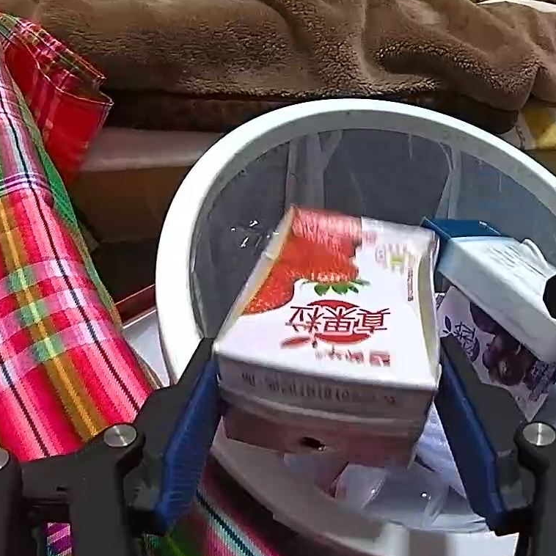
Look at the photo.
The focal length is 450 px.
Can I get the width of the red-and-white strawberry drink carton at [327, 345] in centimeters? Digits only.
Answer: 5.0
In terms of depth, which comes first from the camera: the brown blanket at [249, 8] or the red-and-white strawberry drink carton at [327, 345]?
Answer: red-and-white strawberry drink carton
